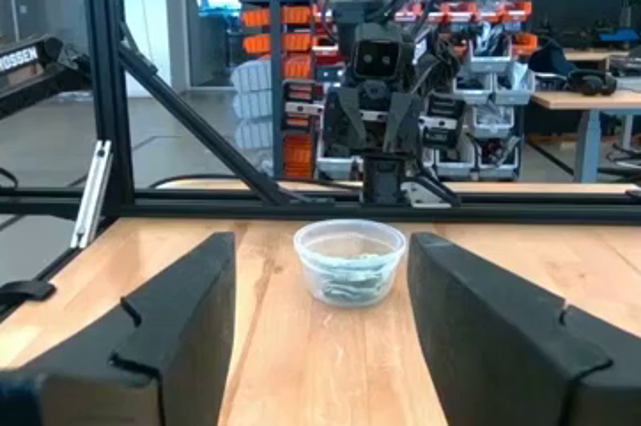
1. How far left or right, up or down, and forward or back must the fingertips move to reach the cup seen at (351,260) (cm)? Leave out the unit. Use signs: + is left and up and forward.
(-6.3, -20.4, 33.8)
